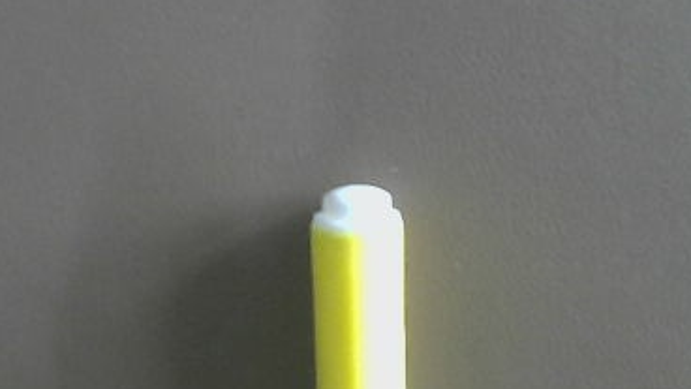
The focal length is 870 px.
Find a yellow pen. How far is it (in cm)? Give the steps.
Location: (359, 224)
Endpoints: (318, 383), (404, 381)
Span in the image = √((404 − 318)² + (383 − 381)²) = 86 px
Physical span ≈ 1.5 cm
Distance from the camera = focal length × physical span / span in the image = 870 × 1.5 / 86 = 15.2 cm
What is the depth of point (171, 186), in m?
0.161
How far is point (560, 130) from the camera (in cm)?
15.8
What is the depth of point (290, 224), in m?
0.161
